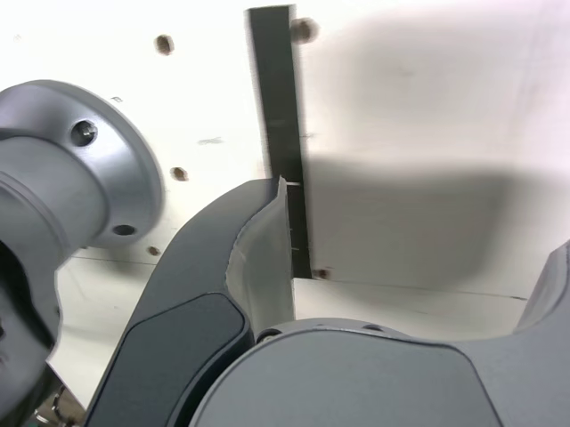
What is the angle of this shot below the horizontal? ~53°.
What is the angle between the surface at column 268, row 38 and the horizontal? ~1°.
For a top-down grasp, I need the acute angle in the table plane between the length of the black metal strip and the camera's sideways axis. ~84°.
